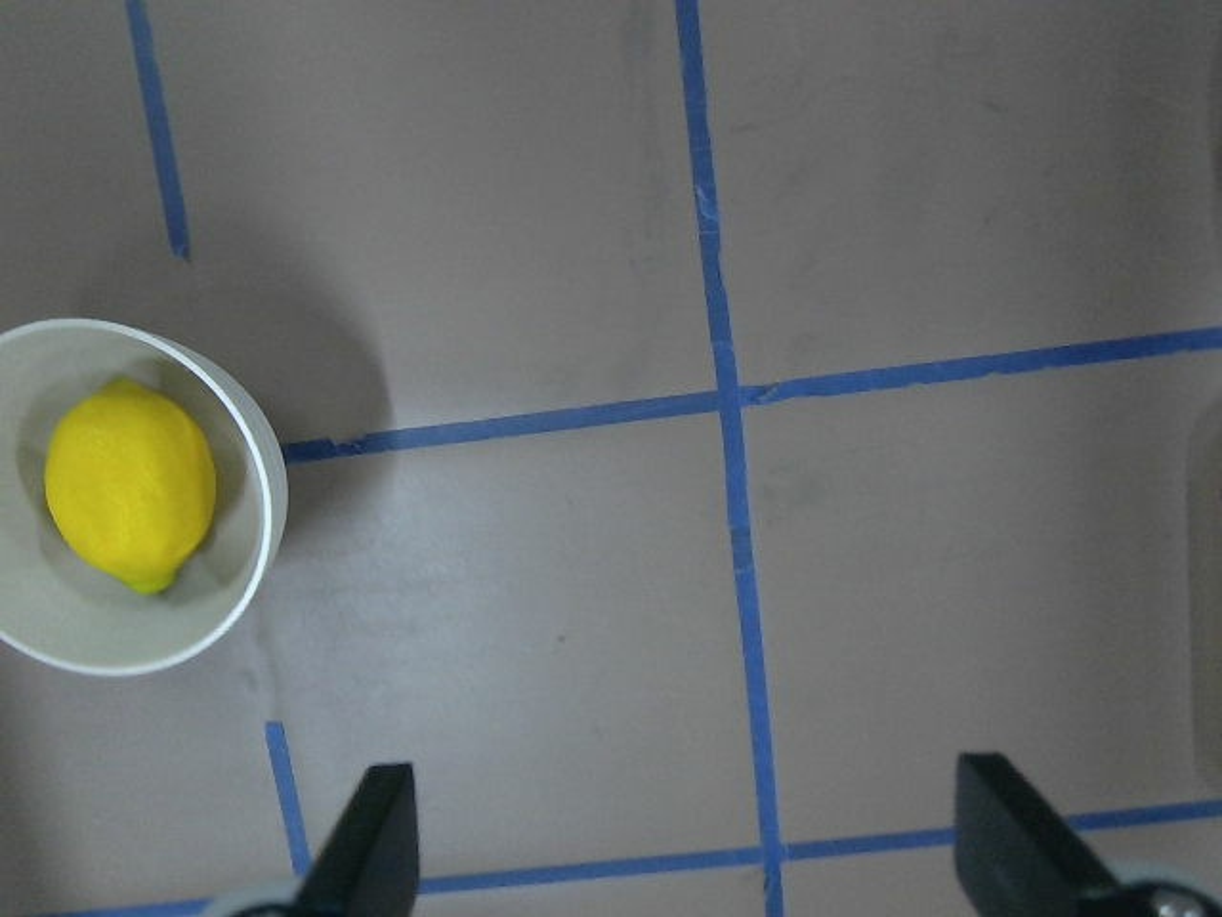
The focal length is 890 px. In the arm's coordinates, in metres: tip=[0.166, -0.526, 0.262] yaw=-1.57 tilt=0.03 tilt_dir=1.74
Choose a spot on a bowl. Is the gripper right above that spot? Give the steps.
Bowl: at (69, 616)
Spot straight below the gripper: (659, 520)
Offset right in the picture ≈ -0.269 m
Offset up in the picture ≈ -0.032 m
Picture right, in the arm's axes = (cos(yaw), sin(yaw)) = (cos(-1.57), sin(-1.57)) = (0.001, -1.000)
Picture up, in the arm's axes = (-sin(yaw), cos(yaw)) = (1.000, 0.001)
Move = offset right * picture right + offset up * picture up = -0.269 * (0.001, -1.000) + (-0.032) * (1.000, 0.001) = (-0.032, 0.269) m
Goal = tip + move = (0.166, -0.526) + (-0.032, 0.269) = (0.134, -0.257) m
Distance to move = sqrt((-0.032)^2 + 0.269^2) = 0.271 m
Lined up (within 0.02 m)? 0.271 >= 0.02, so no
